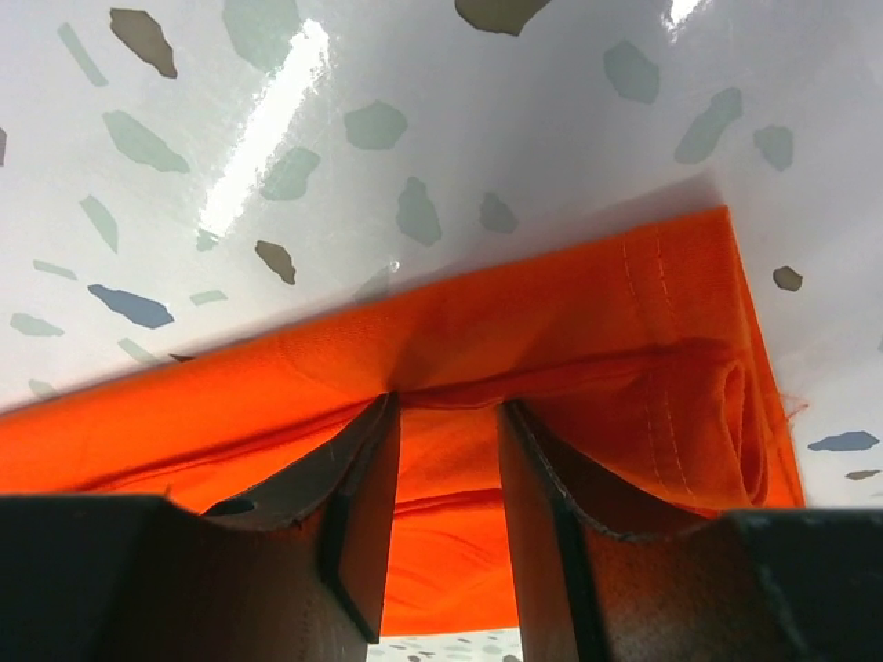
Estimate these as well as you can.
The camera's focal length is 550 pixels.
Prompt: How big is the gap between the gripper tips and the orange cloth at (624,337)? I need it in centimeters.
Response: 5 cm

